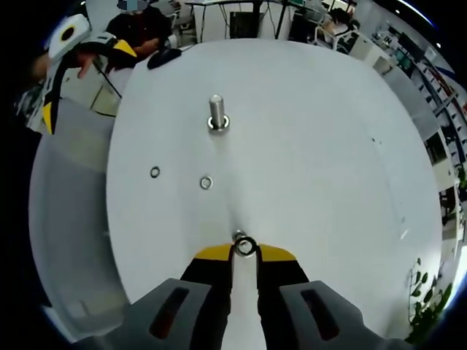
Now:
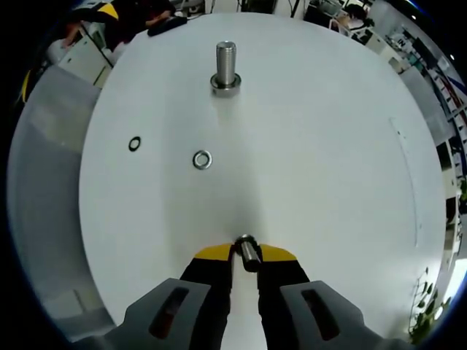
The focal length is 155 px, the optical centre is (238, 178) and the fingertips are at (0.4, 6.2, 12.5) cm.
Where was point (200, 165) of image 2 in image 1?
[205, 187]
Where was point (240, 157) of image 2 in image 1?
[232, 179]
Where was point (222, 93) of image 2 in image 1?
[217, 132]
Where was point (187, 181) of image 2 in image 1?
[197, 199]
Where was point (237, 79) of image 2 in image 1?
[227, 121]
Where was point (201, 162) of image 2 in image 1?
[206, 185]
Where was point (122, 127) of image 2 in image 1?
[140, 157]
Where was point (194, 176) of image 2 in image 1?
[201, 195]
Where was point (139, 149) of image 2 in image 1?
[158, 177]
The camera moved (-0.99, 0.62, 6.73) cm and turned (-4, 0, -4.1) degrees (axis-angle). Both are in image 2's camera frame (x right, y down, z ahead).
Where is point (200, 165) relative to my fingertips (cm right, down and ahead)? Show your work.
Same point in image 1: (205, 187)
Lens distortion: small
With the camera's turn undone = (205, 187) rotated by (4, 0, 4.1) degrees = (205, 174)
Disparity in y = 174 - 165 = 9 px, too small to triangulate
Depth by eye ≈ 14.5 cm
Right of the camera ≈ -3.7 cm
Down from the camera ≈ -1.3 cm
Offset = (right, down, depth) - fingertips = (-3.7, -1.3, 14.5) - (0.4, 6.2, 12.5) = (-4.1, -7.5, 2.0) cm
If I closed now, would that point be between the fingertips? no
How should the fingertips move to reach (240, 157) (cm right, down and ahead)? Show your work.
Same point in image 1: (232, 179)
Lens distortion: too large to triangulate
Depth by eye ≈ 14.9 cm
Right of the camera = (x - centre x) * depth / focal length = (240 - 238) * 14.9 / 155 = 0.2 cm
Down from the camera = (y - centre y) * depth / focal length = (157 - 178) * 14.9 / 155 = -2.0 cm
Offset = (right, down, depth) - fingertips = (0.2, -2.0, 14.9) - (0.4, 6.2, 12.5) = (-0.2, -8.2, 2.4) cm
If I closed now, would that point be between the fingertips? no
